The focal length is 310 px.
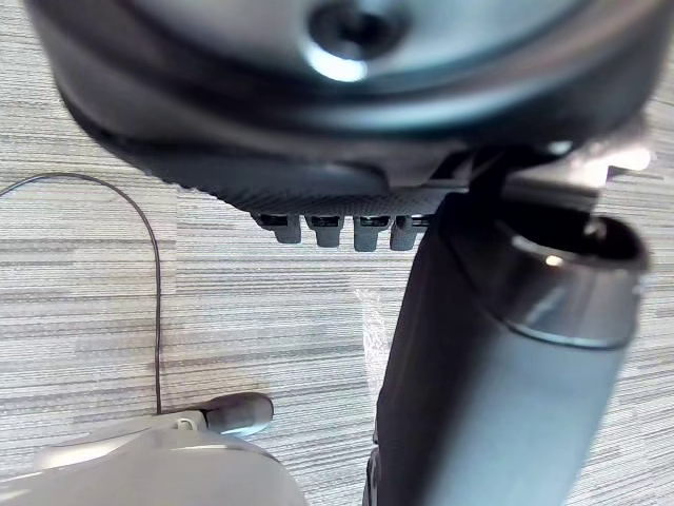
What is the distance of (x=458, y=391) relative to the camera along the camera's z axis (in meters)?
0.044

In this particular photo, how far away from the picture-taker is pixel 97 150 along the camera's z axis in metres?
0.529

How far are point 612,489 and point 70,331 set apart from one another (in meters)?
1.138

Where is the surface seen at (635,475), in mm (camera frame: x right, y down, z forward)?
(685, 498, 737)

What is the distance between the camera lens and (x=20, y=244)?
1.562 ft

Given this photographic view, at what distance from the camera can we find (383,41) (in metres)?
0.041

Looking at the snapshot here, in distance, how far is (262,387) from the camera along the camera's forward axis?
1.754 feet

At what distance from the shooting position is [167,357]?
506mm

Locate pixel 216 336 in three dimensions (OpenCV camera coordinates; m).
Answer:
(-0.230, 0.113, 0.530)

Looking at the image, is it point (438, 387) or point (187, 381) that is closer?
point (438, 387)

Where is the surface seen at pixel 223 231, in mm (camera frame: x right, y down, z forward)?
(-231, -69, 563)

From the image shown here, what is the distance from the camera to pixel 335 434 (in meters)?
0.554

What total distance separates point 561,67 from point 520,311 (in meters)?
0.031

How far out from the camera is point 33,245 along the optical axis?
18.94 inches

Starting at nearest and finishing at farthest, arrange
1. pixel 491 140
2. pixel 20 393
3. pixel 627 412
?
pixel 491 140, pixel 20 393, pixel 627 412

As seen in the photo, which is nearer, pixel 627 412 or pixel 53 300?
pixel 53 300

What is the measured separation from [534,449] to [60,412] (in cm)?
65.1

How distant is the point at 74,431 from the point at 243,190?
619 mm

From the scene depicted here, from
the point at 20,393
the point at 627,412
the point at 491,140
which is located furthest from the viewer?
the point at 627,412

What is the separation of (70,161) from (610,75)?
709 millimetres

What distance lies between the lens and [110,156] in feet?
1.748

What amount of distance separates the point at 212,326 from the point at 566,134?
567 mm

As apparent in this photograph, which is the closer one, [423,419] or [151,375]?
[423,419]
